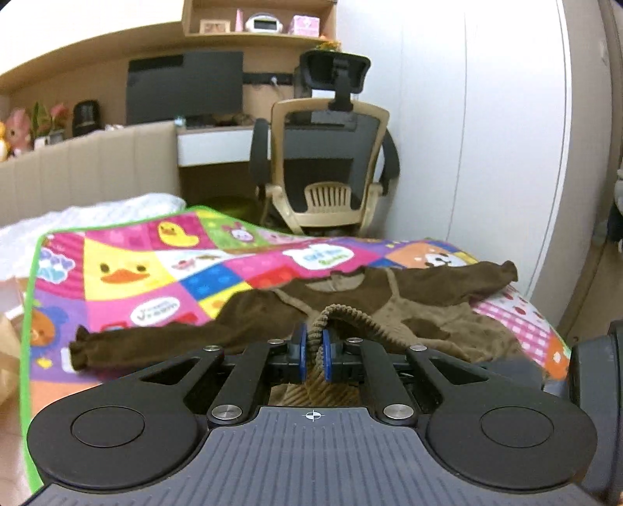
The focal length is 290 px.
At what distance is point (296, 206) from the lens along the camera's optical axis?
112.7 cm

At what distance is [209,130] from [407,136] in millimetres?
877

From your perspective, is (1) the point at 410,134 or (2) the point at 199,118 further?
(2) the point at 199,118

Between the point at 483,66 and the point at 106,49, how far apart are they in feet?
5.73

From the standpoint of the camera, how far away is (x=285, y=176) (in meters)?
1.09

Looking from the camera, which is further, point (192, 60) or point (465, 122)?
point (192, 60)

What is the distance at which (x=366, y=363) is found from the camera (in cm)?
8.3

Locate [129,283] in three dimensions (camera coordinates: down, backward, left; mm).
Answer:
(52, -465, 351)

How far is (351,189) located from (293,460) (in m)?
1.18

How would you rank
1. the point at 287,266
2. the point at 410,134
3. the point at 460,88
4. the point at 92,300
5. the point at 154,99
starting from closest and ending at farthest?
the point at 92,300
the point at 287,266
the point at 460,88
the point at 410,134
the point at 154,99

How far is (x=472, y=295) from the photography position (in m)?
0.45

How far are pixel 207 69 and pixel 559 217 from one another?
5.839 ft

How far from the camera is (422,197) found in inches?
41.98

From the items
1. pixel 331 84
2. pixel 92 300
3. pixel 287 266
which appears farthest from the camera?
pixel 331 84

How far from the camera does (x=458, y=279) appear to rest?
19.32 inches

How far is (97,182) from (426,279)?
132.8cm

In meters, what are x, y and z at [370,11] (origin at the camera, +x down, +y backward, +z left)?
(-1.223, -1.064, -0.268)

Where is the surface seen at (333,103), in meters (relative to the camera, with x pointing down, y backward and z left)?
(-0.519, -0.905, -0.058)

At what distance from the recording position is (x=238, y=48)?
4.742 ft

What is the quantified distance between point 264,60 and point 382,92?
0.89 meters

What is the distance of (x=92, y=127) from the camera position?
3.884 feet

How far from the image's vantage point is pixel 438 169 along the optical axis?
37.60 inches

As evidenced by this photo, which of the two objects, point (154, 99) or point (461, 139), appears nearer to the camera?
point (461, 139)
